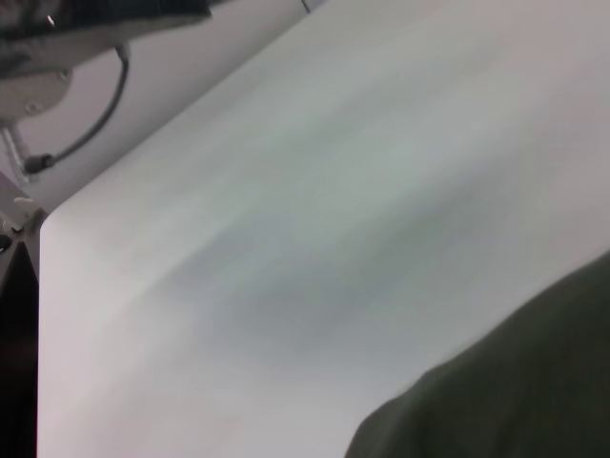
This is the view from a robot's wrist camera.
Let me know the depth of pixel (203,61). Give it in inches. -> 27.3
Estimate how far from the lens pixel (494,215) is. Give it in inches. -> 12.5
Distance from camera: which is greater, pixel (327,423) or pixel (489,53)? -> pixel (489,53)
